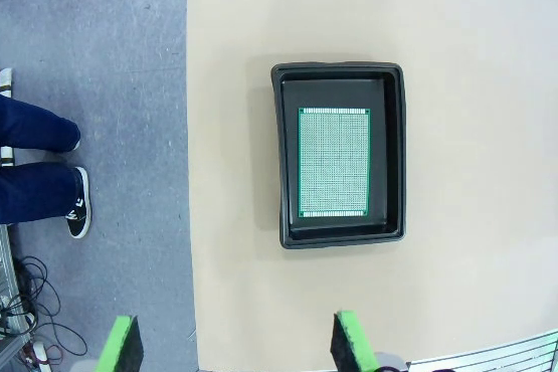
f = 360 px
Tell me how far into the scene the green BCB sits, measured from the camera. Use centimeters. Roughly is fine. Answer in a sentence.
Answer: Seen from the camera, the green BCB lies at a depth of 38 centimetres.
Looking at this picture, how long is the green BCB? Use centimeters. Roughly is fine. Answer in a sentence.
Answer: The span of the green BCB along its longest direction is 12 centimetres.
